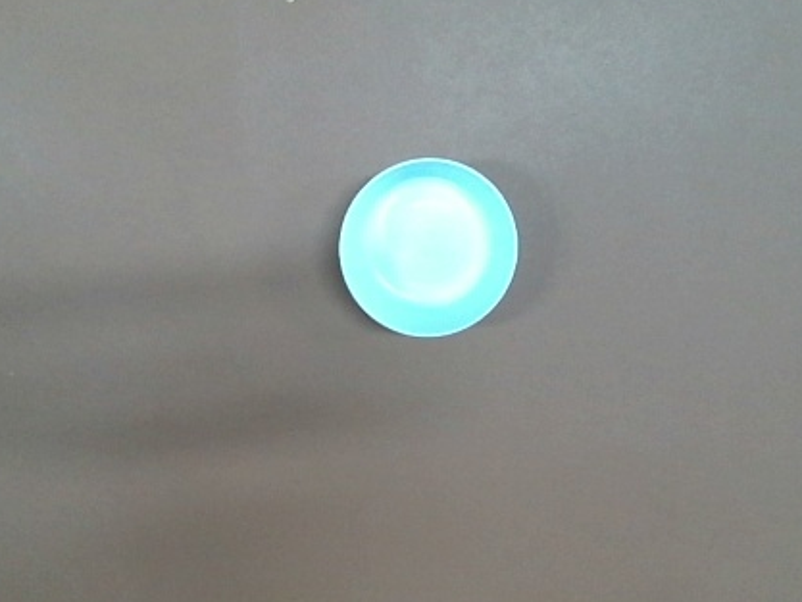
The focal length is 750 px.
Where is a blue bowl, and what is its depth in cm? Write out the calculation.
Position in the image: (429, 231)
Edge pixels: (339, 247), (516, 247)
Size in pixels = 516 - 339 = 177 px
Physical size: about 12.4 cm
Distance = focal length * physical size / size in pixels = 750 * 12.4 / 177 = 52.5 cm
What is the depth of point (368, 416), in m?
0.583
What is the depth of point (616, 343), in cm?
55.3
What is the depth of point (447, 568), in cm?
61.8
